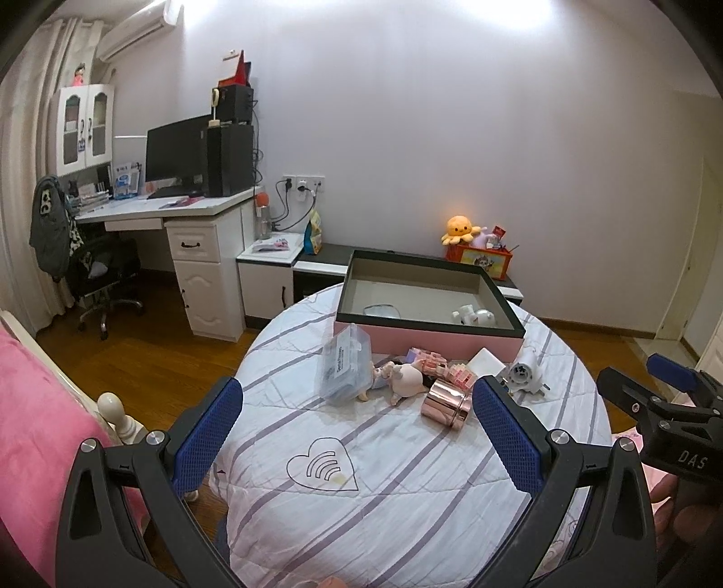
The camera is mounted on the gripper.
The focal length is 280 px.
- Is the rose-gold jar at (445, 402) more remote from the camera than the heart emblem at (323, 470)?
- yes
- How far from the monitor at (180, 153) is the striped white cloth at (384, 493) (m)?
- It comes to 1.780m.
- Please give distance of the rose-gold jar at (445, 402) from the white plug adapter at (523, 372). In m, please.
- ~0.142m
